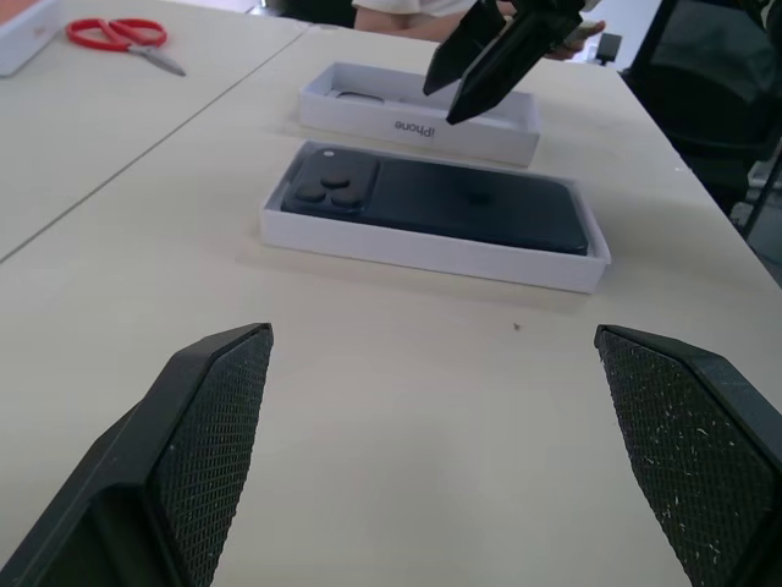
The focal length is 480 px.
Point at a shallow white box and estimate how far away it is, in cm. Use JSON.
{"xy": [335, 103], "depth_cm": 35.7}
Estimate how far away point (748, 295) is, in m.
0.261
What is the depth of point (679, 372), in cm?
7.5
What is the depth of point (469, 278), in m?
0.246
